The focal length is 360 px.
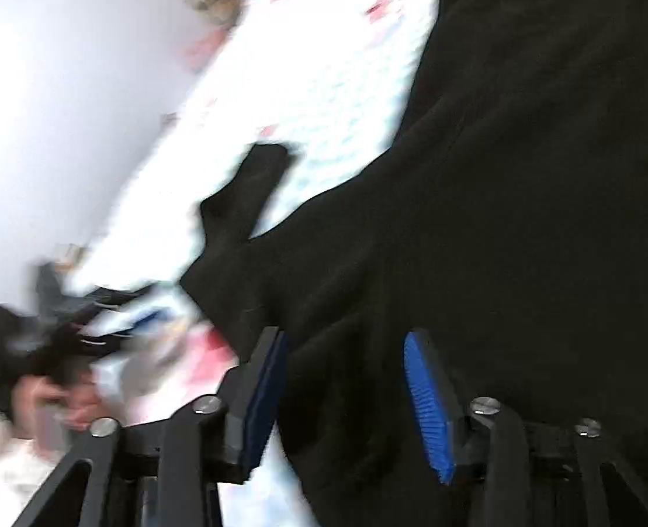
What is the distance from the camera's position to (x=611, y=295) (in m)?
0.131

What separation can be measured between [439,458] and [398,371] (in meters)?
0.110

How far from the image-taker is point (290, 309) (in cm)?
23.3

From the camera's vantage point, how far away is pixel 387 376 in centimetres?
18.1

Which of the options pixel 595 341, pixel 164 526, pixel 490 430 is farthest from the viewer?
pixel 595 341

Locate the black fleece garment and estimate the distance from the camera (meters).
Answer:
(578, 214), 0.153 meters

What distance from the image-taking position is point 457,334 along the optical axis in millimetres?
171

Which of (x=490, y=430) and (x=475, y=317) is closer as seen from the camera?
(x=490, y=430)

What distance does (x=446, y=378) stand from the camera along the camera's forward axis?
0.089m

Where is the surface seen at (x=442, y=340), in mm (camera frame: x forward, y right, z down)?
(174, 60, 39)

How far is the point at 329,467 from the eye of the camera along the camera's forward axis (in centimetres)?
16.6

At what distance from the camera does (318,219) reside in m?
0.253

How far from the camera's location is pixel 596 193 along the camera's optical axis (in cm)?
15.0

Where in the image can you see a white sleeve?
(17, 472)

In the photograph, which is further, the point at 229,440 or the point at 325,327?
the point at 325,327

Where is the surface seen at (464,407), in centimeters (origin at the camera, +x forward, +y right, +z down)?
(7.7, 3.3, 3.5)

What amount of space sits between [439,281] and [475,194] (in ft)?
0.181

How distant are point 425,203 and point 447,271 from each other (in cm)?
4.6

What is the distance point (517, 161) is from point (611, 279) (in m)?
0.090
